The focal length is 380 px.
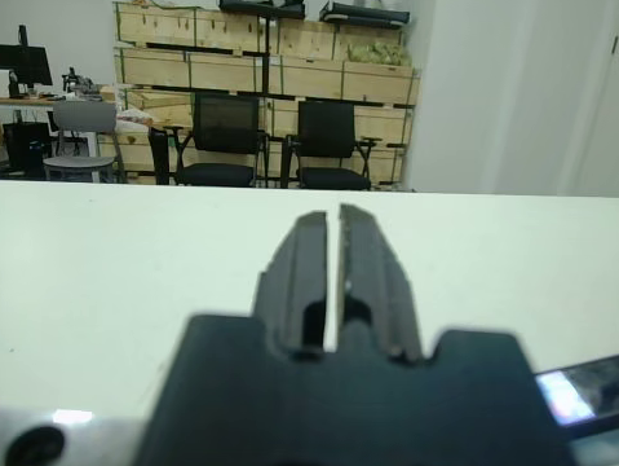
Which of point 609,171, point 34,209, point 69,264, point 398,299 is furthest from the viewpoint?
point 609,171

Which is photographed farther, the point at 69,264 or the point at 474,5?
the point at 474,5

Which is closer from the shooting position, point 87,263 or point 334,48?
point 87,263

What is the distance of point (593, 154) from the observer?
246.6 centimetres

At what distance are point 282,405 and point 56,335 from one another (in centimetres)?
26.1

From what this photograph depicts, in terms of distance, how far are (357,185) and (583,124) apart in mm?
1596

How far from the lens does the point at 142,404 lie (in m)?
0.194

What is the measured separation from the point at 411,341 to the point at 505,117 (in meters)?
3.031

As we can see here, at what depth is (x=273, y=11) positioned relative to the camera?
272.4 cm

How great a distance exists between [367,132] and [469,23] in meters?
0.943

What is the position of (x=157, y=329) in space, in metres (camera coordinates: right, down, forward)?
(-0.104, 0.066, 0.262)

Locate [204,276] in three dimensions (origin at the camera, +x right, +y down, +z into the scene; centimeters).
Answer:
(-9.3, 3.9, 34.2)

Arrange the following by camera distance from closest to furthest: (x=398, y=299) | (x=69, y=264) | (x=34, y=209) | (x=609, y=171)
(x=398, y=299), (x=69, y=264), (x=34, y=209), (x=609, y=171)

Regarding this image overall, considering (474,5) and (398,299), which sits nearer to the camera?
(398,299)

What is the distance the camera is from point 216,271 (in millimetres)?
356

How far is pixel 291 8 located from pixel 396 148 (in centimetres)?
121.7

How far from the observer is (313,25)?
2.826m

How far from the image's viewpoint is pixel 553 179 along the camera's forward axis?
8.742 ft

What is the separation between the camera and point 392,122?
2886mm

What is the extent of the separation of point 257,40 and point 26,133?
77.95 inches

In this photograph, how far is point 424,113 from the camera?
2738 mm

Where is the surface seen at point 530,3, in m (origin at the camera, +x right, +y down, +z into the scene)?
(1.402, -1.455, 2.412)

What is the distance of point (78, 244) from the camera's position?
0.397 m
